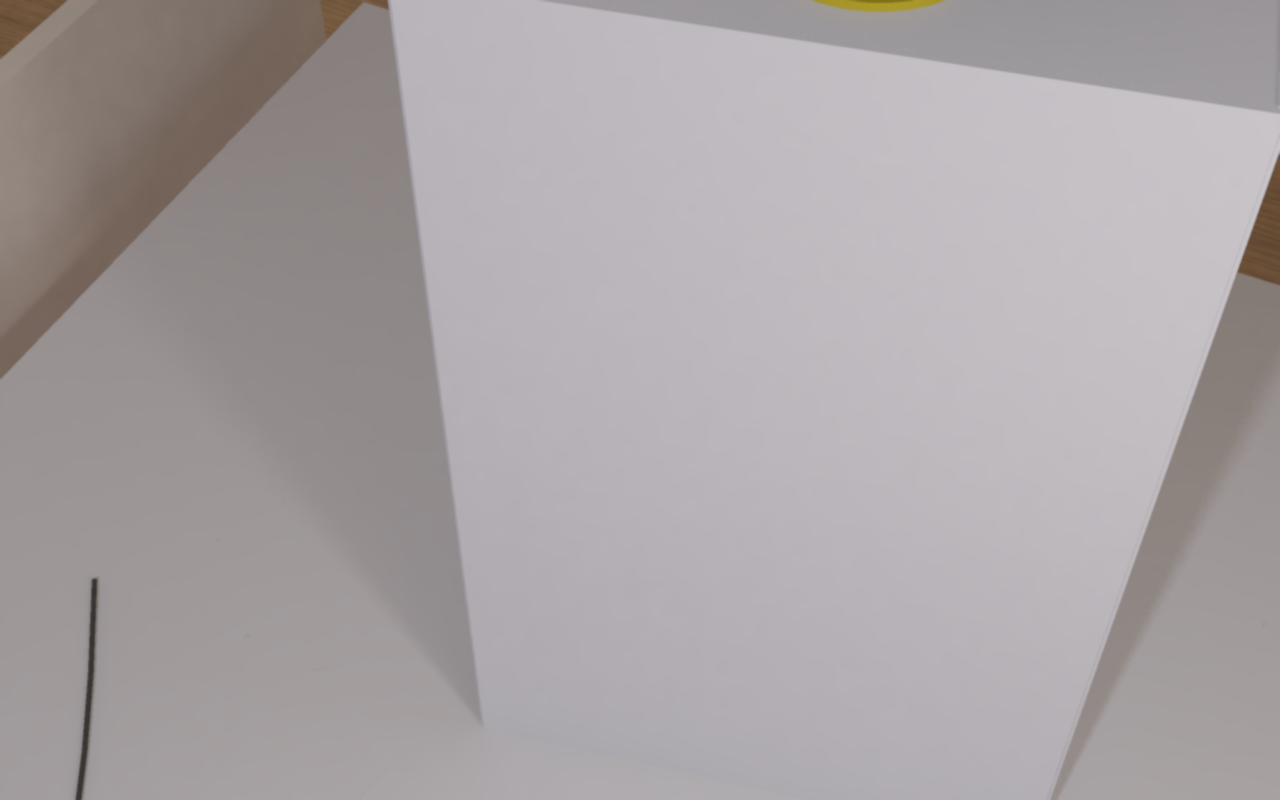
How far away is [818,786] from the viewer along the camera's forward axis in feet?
3.39

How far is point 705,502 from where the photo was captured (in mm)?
861

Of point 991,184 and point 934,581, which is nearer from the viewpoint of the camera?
point 991,184

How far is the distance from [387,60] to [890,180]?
0.90 meters

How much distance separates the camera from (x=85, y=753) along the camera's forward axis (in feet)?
3.49

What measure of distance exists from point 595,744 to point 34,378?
50.1cm

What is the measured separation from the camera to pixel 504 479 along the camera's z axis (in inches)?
34.93

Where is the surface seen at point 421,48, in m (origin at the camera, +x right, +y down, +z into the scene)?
(-0.085, -0.136, 0.692)

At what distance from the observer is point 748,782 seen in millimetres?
1050

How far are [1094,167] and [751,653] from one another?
1.252ft

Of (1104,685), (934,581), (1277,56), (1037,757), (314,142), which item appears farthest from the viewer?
(314,142)

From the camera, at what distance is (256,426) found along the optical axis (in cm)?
123.6

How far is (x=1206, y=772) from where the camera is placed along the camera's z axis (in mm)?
1060

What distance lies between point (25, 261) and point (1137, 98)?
950 mm

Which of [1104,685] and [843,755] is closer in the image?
[843,755]

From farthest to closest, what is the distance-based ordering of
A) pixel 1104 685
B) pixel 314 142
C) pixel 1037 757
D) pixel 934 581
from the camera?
pixel 314 142, pixel 1104 685, pixel 1037 757, pixel 934 581

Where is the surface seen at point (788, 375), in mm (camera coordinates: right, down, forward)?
(65, -11, 779)

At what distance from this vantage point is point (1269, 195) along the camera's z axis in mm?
2420

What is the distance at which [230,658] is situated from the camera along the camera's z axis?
3.649 ft

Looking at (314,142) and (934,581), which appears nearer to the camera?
(934,581)

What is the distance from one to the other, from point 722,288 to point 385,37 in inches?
33.51

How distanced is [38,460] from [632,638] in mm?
484

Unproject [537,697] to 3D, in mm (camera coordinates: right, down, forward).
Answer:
(-59, 172, 1037)
